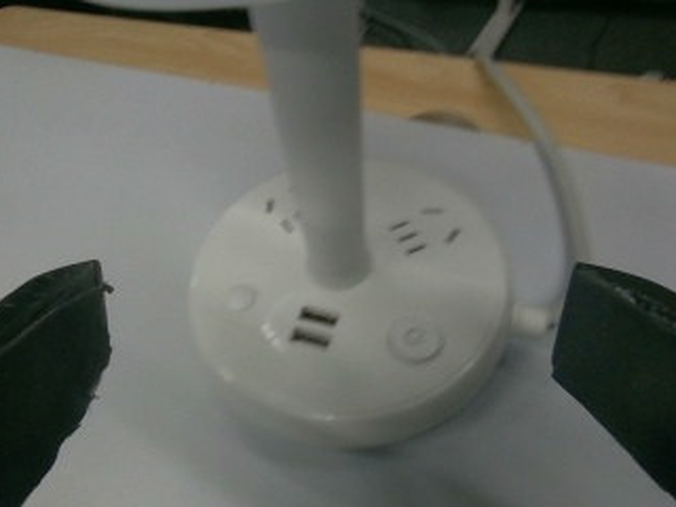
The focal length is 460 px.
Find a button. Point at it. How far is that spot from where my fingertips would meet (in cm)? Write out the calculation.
Where the fingertips would meet: at (318, 279), depth ~ 11.2 cm
Button: at (415, 339), depth ~ 14.6 cm
Forward = object depth - fingertip depth = 14.6 - 11.2 = 3.4 cm
Right of the fingertips ~ 3.3 cm
Down from the fingertips ~ 2.1 cm
Total distance = sqrt(forward**2 + right**2 + down**2) = sqrt(3.4**2 + 3.3**2 + 2.1**2) = 5.2 cm
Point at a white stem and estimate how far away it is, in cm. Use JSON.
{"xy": [307, 28], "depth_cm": 9.4}
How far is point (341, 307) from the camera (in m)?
0.159
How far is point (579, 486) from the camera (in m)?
0.141
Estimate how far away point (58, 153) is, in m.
0.298
